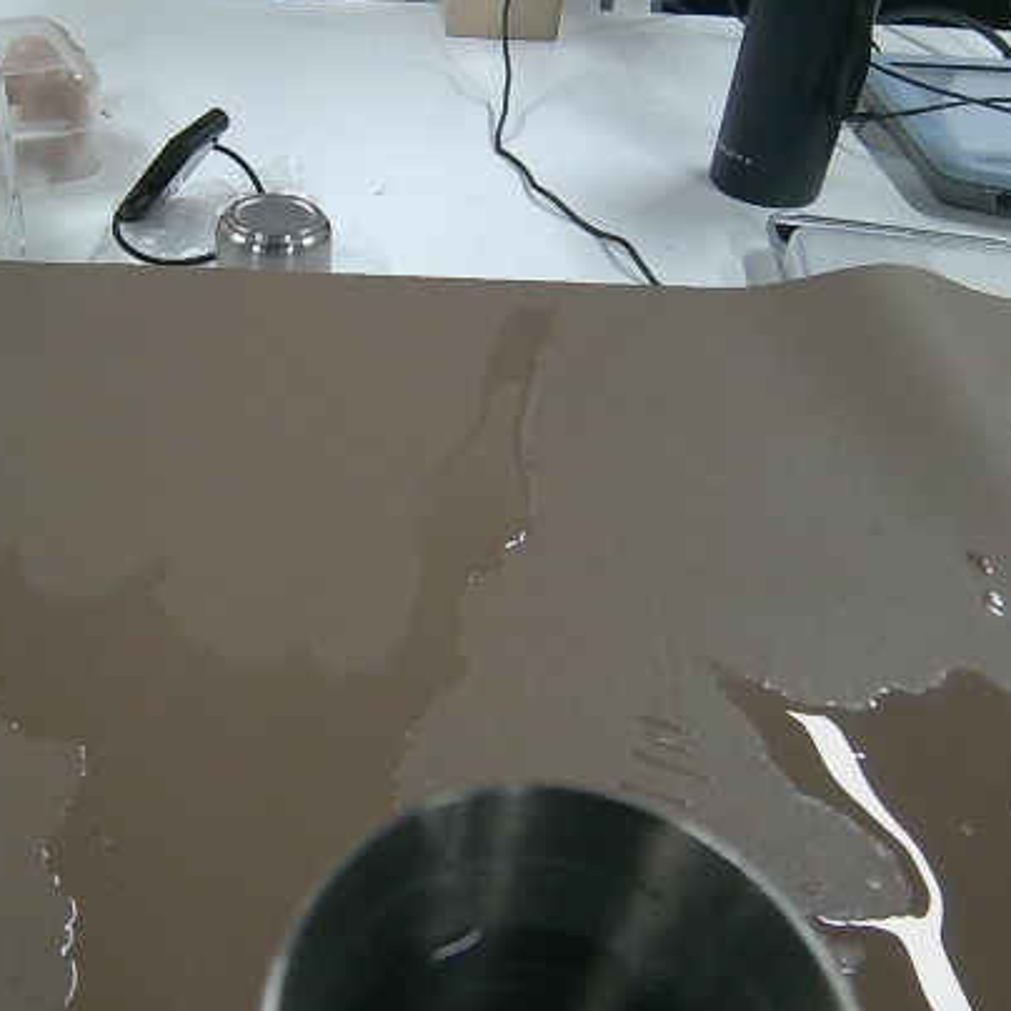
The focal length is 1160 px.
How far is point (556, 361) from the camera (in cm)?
38.3
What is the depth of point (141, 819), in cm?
23.8
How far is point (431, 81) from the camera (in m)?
0.88
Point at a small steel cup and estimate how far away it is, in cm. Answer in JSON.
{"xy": [566, 934], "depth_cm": 11.1}
